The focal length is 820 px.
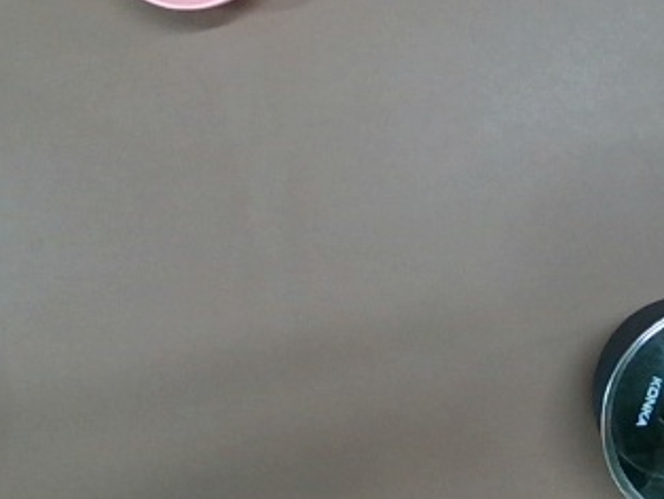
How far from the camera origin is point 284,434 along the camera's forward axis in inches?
26.49

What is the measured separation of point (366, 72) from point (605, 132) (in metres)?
0.191

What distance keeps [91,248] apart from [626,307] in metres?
0.431

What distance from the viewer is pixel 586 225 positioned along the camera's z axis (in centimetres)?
62.1

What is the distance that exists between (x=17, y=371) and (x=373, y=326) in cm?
29.6

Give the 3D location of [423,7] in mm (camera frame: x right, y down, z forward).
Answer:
(72, -187, 630)

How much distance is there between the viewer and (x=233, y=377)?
2.220 feet

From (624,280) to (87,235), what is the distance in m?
0.431

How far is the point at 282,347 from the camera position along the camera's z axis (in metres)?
0.668

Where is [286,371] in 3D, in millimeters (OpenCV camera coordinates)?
(-35, 98, 669)

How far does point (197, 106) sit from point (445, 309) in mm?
253

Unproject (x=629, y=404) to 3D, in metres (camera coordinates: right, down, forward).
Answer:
(0.209, 0.110, 0.553)

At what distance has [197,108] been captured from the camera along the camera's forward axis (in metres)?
0.666

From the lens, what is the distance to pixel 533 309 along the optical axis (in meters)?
0.633

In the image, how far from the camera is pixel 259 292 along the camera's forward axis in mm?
668

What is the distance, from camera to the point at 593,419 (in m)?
0.632

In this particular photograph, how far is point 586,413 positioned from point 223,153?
0.356 metres

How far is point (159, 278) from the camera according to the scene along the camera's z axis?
0.681 m
